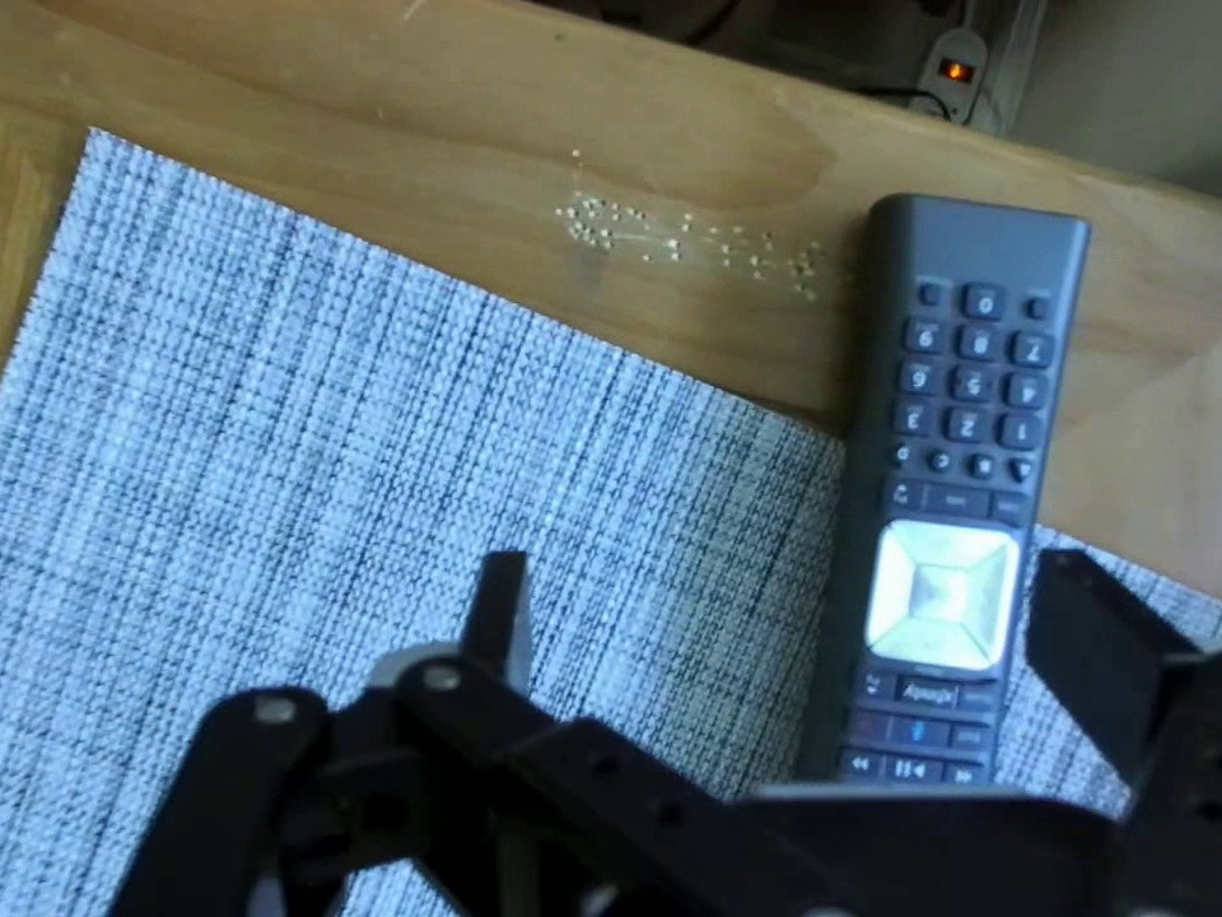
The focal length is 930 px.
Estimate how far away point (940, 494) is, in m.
0.223
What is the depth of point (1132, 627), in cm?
13.1
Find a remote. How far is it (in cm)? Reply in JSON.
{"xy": [974, 265], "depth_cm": 22.0}
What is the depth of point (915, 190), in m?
0.244
